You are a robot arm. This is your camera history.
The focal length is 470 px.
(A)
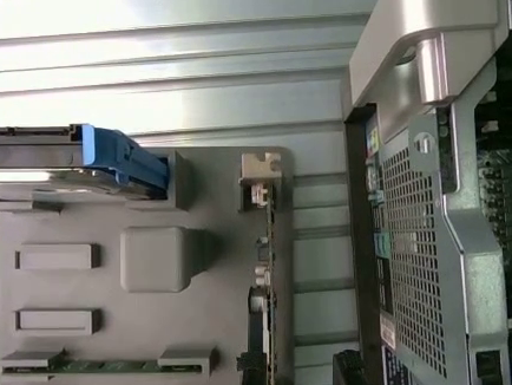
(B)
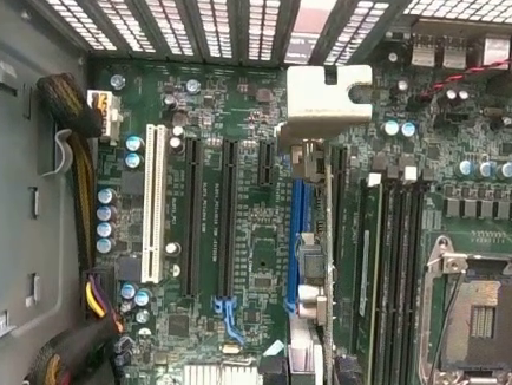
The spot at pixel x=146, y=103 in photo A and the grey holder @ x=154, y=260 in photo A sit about 0.190 m from each other.
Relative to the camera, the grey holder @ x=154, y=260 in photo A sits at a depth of 0.203 m.
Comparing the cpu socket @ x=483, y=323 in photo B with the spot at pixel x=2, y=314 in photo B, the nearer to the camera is the spot at pixel x=2, y=314 in photo B.
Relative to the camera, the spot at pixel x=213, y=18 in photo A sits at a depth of 0.365 m.
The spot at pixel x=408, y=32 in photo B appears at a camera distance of 0.247 m.
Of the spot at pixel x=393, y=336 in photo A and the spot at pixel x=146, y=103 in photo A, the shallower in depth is the spot at pixel x=393, y=336 in photo A.
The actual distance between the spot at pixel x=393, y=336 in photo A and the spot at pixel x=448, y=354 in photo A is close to 0.099 m.
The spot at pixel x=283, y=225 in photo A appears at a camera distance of 0.345 m.
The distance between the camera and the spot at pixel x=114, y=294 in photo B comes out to 0.259 m.
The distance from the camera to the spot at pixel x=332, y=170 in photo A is 0.349 m.
